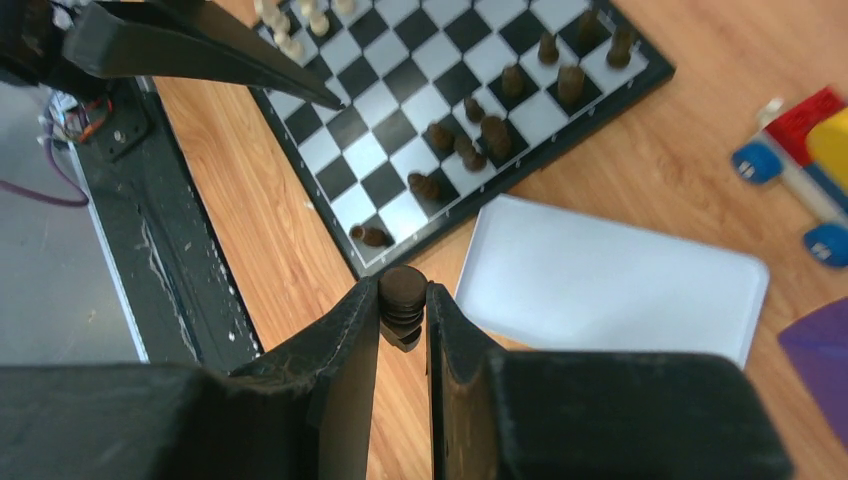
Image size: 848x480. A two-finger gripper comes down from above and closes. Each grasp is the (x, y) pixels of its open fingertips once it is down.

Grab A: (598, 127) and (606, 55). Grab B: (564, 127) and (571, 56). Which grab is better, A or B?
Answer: B

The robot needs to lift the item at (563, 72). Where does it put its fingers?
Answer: [[541, 99], [601, 82]]

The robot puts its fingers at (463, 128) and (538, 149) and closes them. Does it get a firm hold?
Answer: No

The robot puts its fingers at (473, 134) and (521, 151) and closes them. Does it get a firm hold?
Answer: No

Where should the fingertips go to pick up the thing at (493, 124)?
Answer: [[478, 109], [522, 169]]

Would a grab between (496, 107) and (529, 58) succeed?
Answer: Yes

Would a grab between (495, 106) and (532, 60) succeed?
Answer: Yes

